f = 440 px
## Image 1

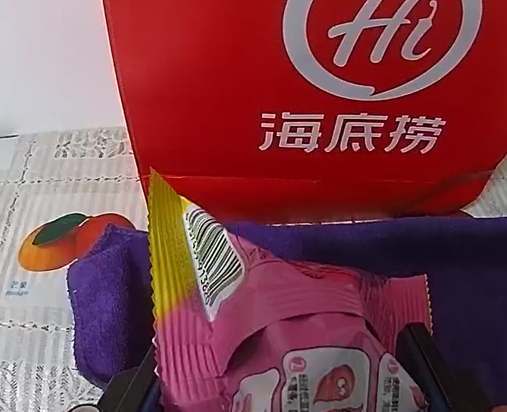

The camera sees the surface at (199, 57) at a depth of 17.3 cm.
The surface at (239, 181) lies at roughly 24.2 cm from the camera.
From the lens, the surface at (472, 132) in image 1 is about 21.6 cm away.
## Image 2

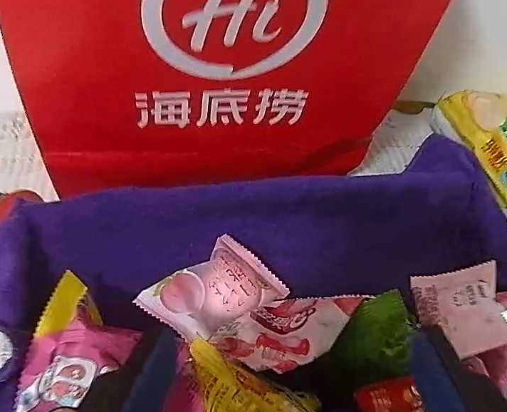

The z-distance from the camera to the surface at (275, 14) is 18.8 cm.
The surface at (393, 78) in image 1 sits 18.3 cm from the camera.
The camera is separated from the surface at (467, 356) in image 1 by 21.7 cm.
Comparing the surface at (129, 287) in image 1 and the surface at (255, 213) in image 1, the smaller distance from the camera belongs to the surface at (129, 287) in image 1.
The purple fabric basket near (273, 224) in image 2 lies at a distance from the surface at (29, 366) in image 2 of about 17.2 cm.
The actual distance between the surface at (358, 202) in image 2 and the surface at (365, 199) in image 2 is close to 0.6 cm.
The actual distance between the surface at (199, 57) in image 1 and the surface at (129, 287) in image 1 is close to 11.6 cm.
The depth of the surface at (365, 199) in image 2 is 29.1 cm.
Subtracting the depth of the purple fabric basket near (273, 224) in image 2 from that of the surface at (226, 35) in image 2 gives -8.7 cm.
